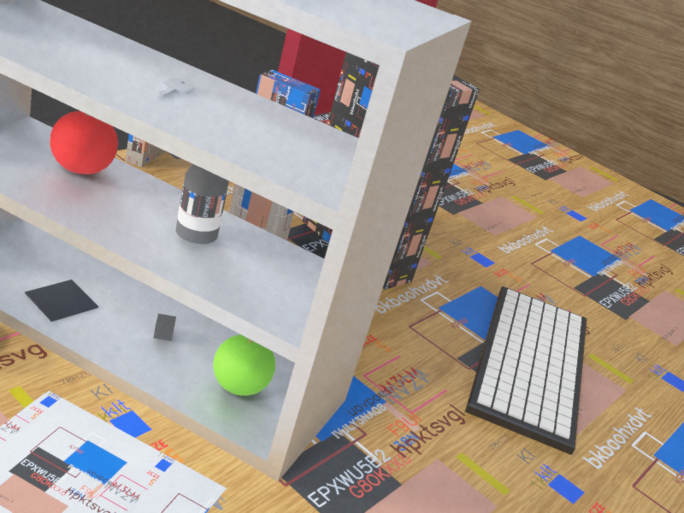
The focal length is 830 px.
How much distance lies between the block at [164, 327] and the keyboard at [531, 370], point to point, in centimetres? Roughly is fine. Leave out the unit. 46
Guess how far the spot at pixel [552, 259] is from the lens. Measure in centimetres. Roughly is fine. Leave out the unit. 137
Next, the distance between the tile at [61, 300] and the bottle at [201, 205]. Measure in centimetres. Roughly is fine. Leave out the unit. 23
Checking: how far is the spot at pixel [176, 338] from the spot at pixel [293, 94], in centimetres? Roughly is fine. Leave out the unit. 46
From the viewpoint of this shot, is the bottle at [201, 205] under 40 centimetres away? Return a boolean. False
